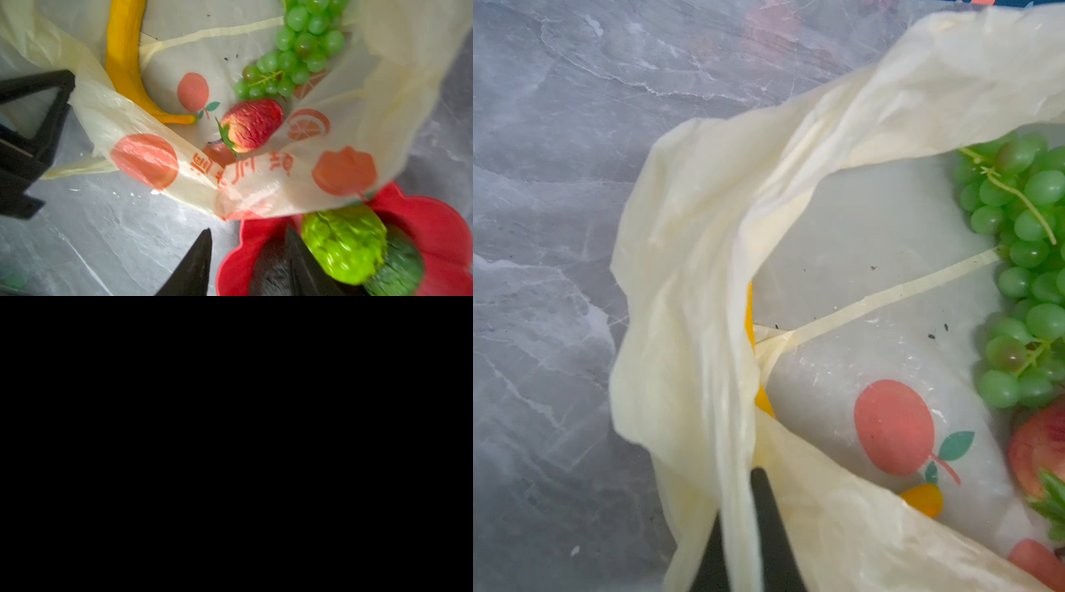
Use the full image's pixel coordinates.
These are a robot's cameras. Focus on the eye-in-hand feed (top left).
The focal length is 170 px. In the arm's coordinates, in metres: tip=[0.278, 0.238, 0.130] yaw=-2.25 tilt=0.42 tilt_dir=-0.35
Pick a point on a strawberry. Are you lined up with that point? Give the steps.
Strawberry: pixel (252, 124)
Where the gripper would land: (253, 198)
Offset right in the image: about -0.002 m
Offset up in the image: about 0.064 m
Image right, in the arm's axes = (cos(yaw), sin(yaw)) = (cos(-2.25), sin(-2.25)) = (-0.628, -0.778)
Image up, in the arm's axes = (-sin(yaw), cos(yaw)) = (0.778, -0.628)
Move = offset right * image right + offset up * image up = -0.002 * (-0.628, -0.778) + 0.064 * (0.778, -0.628) = (0.051, -0.039) m
Target = tip + move = (0.278, 0.238) + (0.051, -0.039) = (0.329, 0.199) m
Distance to move = sqrt(0.051^2 + (-0.039)^2) = 0.064 m
Lined up (within 0.02 m)? 0.064 >= 0.02, so no
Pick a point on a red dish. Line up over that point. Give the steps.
Red dish: pixel (435, 231)
Where the gripper would land: (253, 198)
Offset right in the image: about 0.177 m
Offset up in the image: about -0.036 m
Image right, in the arm's axes = (cos(yaw), sin(yaw)) = (cos(-2.25), sin(-2.25)) = (-0.628, -0.778)
Image up, in the arm's axes = (-sin(yaw), cos(yaw)) = (0.778, -0.628)
Move = offset right * image right + offset up * image up = 0.177 * (-0.628, -0.778) + (-0.036) * (0.778, -0.628) = (-0.139, -0.115) m
Target = tip + move = (0.278, 0.238) + (-0.139, -0.115) = (0.139, 0.123) m
Distance to move = sqrt((-0.139)^2 + (-0.115)^2) = 0.180 m
Lined up before the move (within 0.02 m)? 0.180 >= 0.02, so no
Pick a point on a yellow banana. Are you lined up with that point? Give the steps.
Yellow banana: pixel (122, 64)
Where the gripper would land: (253, 198)
Offset right in the image: about -0.153 m
Offset up in the image: about 0.128 m
Image right, in the arm's axes = (cos(yaw), sin(yaw)) = (cos(-2.25), sin(-2.25)) = (-0.628, -0.778)
Image up, in the arm's axes = (-sin(yaw), cos(yaw)) = (0.778, -0.628)
Move = offset right * image right + offset up * image up = -0.153 * (-0.628, -0.778) + 0.128 * (0.778, -0.628) = (0.196, 0.039) m
Target = tip + move = (0.278, 0.238) + (0.196, 0.039) = (0.474, 0.277) m
Distance to move = sqrt(0.196^2 + 0.039^2) = 0.200 m
Lined up (within 0.02 m)? 0.200 >= 0.02, so no
